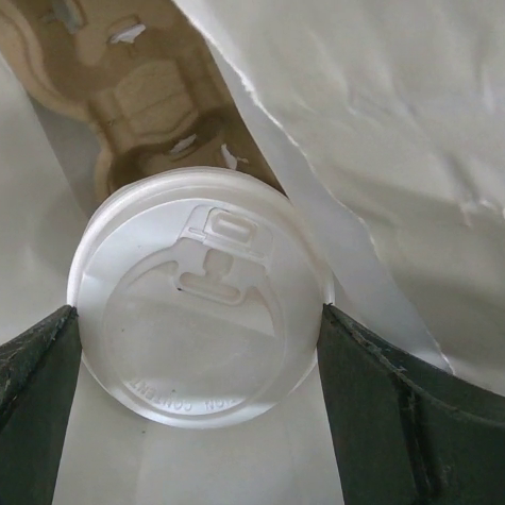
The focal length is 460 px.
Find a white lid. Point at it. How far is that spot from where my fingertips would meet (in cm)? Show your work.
Where the fingertips would meet: pixel (201, 317), depth ≈ 14.9 cm
White lid: pixel (199, 290), depth ≈ 14.0 cm
Forward = object depth - fingertip depth = 14.0 - 14.9 = -0.9 cm
Right of the fingertips ≈ -0.1 cm
Down from the fingertips ≈ -0.9 cm
Straight-line distance = sqrt(forward^2 + right^2 + down^2) = sqrt((-0.9)^2 + (-0.1)^2 + (-0.9)^2) = 1.3 cm
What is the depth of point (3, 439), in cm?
8.7
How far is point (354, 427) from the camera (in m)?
0.111
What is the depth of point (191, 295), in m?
0.140
